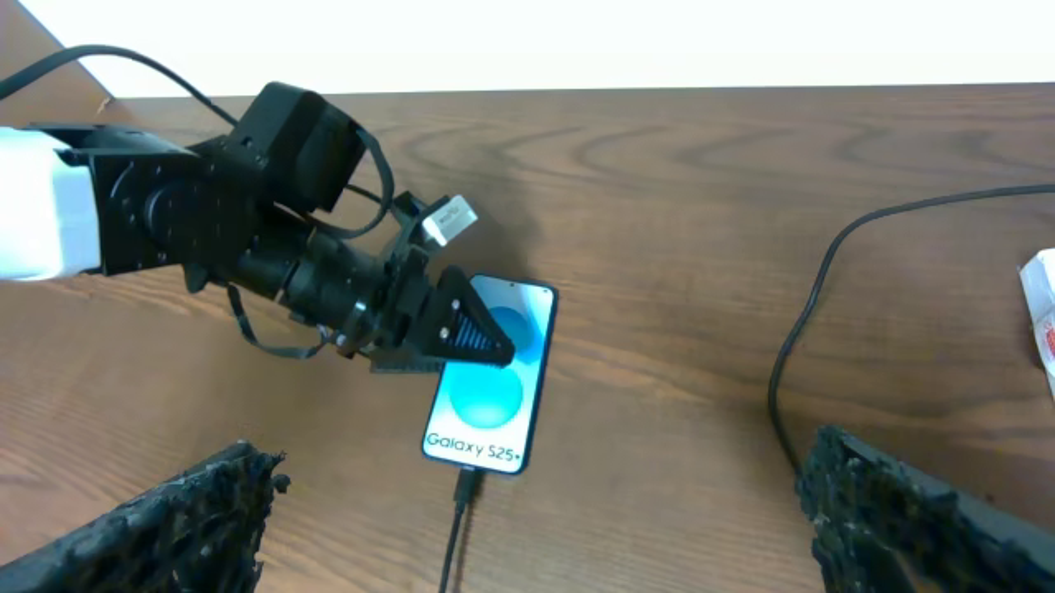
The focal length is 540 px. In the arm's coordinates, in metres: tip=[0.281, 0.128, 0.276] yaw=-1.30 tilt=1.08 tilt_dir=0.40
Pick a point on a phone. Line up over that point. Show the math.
Phone: pixel (485, 402)
Spot straight below the gripper: below the image
Gap right in the image ≈ -0.093 m
Gap up in the image ≈ 0.147 m
Image right, in the arm's axes = (cos(yaw), sin(yaw)) = (cos(-1.30), sin(-1.30)) = (0.267, -0.964)
Image up, in the arm's axes = (-sin(yaw), cos(yaw)) = (0.964, 0.267)
Move = gap right × image right + gap up × image up = -0.093 × (0.267, -0.964) + 0.147 × (0.964, 0.267) = (0.117, 0.129) m
New position = tip + move = (0.281, 0.128) + (0.117, 0.129) = (0.398, 0.257) m
Length of the move = √(0.117² + 0.129²) = 0.174 m
Already lined up (within 0.02 m)? 0.174 ≥ 0.02, so no
